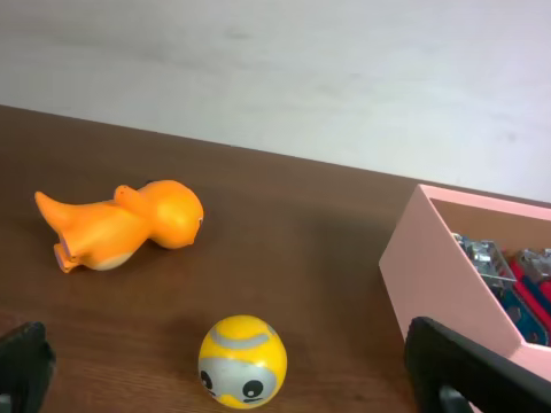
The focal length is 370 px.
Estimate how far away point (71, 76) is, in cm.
59.3
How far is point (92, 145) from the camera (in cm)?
54.8
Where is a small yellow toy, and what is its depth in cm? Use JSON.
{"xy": [242, 360], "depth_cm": 22.0}
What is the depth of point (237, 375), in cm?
21.9
